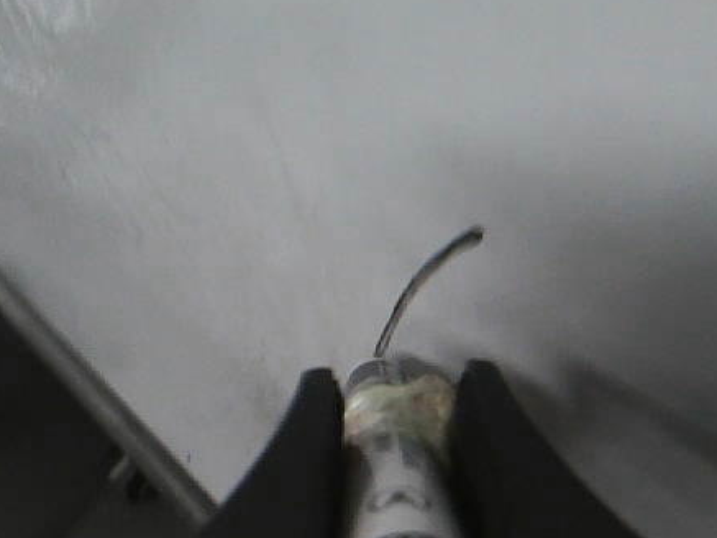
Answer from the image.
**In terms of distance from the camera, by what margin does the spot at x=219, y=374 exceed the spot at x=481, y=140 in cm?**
5.1cm.

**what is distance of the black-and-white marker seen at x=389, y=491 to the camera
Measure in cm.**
8.4cm.

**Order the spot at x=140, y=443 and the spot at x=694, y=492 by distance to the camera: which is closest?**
The spot at x=694, y=492.

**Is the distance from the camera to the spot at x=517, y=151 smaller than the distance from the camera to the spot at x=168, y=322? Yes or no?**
Yes.

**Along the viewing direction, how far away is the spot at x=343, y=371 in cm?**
18.9cm.

